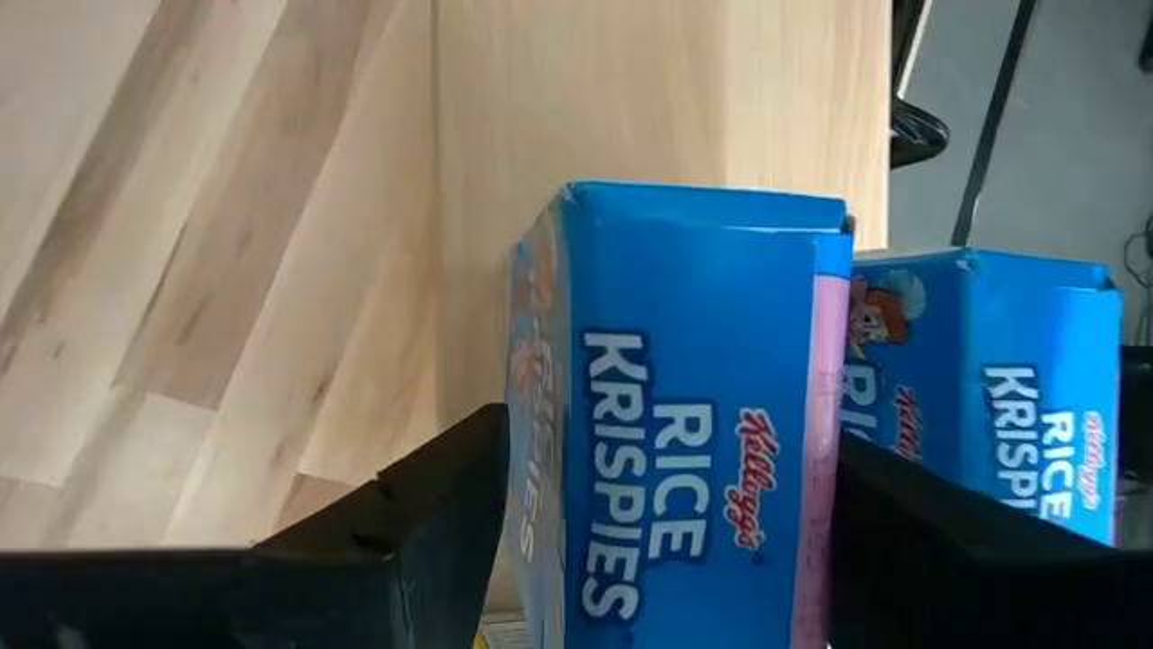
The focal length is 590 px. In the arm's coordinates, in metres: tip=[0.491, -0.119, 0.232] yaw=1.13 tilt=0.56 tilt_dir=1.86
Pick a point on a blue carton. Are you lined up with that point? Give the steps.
Blue carton: pixel (685, 415)
Going straight down, the gripper lands at: (506, 385)
Offset right in the image ≈ -0.015 m, after correcting for the viewing angle (in raw pixels, the point is right of the landing spot)
Offset up in the image ≈ 0.007 m, after correcting for the viewing angle (in raw pixels, the point is below the landing spot)
Image right, in the arm's axes = (cos(yaw), sin(yaw)) = (cos(1.13), sin(1.13)) = (0.427, 0.904)
Image up, in the arm's axes = (-sin(yaw), cos(yaw)) = (-0.904, 0.427)
Move = offset right × image right + offset up × image up = -0.015 × (0.427, 0.904) + 0.007 × (-0.904, 0.427) = (-0.013, -0.011) m
Goal = tip + move = (0.491, -0.119) + (-0.013, -0.011) = (0.478, -0.130) m
Distance to move = √((-0.013)² + (-0.011)²) = 0.017 m
Lined up (within 0.02 m)? 0.017 < 0.02, so yes
